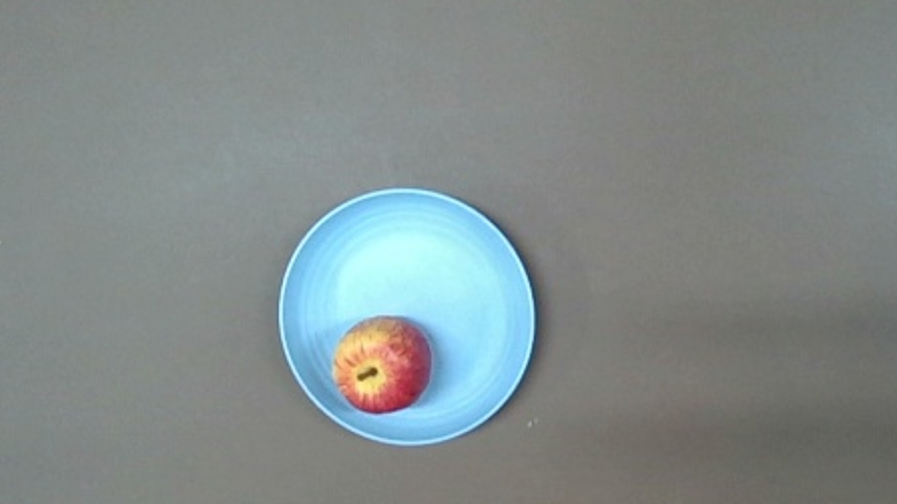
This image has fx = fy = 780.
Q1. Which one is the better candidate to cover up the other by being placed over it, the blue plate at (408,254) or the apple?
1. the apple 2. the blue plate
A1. 2

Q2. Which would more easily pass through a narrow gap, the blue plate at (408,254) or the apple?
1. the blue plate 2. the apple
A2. 2

